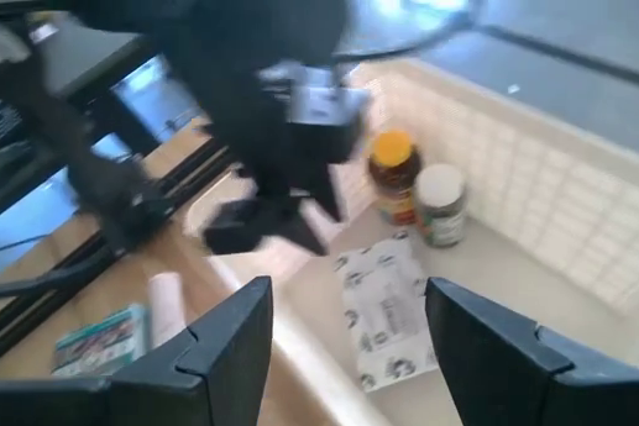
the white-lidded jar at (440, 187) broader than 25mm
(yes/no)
Yes.
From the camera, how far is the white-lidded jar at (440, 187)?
46.2cm.
